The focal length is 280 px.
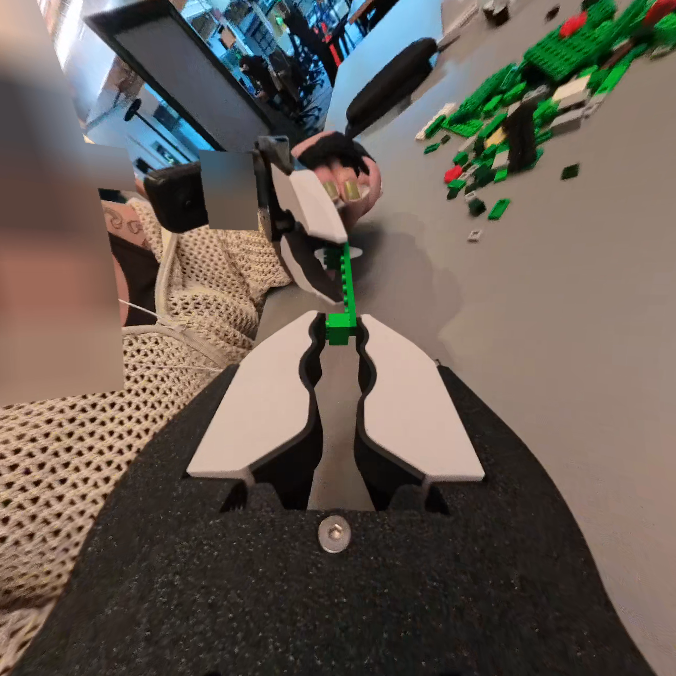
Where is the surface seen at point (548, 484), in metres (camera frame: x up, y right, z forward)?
(-0.031, 0.045, 0.061)

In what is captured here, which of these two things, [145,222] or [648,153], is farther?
[145,222]

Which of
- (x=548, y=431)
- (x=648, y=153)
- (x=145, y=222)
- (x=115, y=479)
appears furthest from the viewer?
(x=145, y=222)

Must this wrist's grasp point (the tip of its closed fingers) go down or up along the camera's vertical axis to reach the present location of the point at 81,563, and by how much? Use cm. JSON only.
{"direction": "down", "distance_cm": 4.8}

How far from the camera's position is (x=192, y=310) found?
313 millimetres

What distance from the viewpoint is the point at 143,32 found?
515mm

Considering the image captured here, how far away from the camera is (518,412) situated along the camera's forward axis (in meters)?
0.133

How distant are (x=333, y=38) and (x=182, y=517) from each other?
10.401 feet

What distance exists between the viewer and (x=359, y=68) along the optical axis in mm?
919

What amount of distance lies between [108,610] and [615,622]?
0.075m

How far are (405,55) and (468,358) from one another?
2.045 ft

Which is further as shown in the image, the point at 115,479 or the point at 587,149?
the point at 115,479

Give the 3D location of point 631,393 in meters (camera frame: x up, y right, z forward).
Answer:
(-0.022, 0.115, 0.112)

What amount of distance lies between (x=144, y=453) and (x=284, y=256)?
199 mm

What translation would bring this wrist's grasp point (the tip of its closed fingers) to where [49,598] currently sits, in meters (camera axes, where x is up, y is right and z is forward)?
(-0.180, -0.189, 0.043)

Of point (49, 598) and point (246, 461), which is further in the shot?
point (49, 598)

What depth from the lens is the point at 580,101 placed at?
19.4cm

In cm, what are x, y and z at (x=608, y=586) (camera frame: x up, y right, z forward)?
(-8.1, 8.8, 9.2)

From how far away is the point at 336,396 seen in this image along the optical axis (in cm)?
21.4

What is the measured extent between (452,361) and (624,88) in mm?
214

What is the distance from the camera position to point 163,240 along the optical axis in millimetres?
343

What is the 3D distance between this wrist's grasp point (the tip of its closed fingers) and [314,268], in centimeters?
7.4

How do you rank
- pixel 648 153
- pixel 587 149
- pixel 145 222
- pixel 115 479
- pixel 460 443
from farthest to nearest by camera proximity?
1. pixel 145 222
2. pixel 115 479
3. pixel 587 149
4. pixel 648 153
5. pixel 460 443

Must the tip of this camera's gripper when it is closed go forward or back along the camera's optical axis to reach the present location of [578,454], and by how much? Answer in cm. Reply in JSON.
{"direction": "back", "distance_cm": 3.1}

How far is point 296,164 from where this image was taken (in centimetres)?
17.6

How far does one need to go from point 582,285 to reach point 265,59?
514.7 centimetres

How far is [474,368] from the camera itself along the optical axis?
157mm
